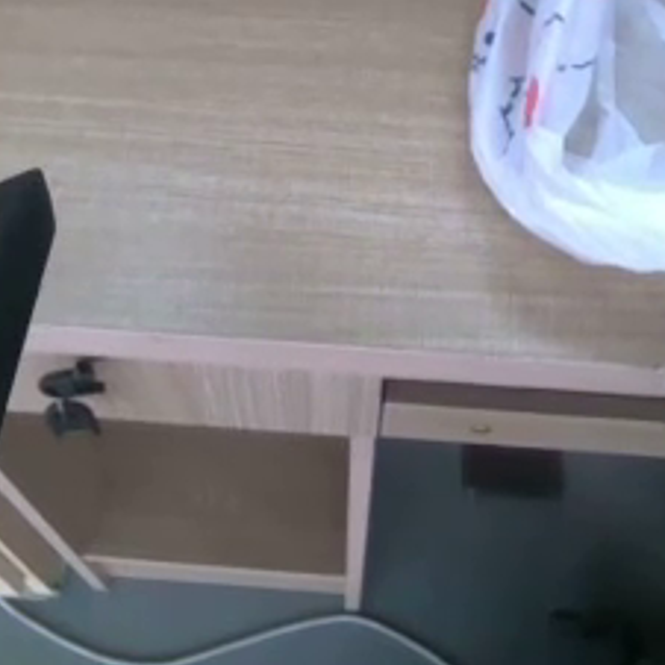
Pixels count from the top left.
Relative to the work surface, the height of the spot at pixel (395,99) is 0.0 cm.
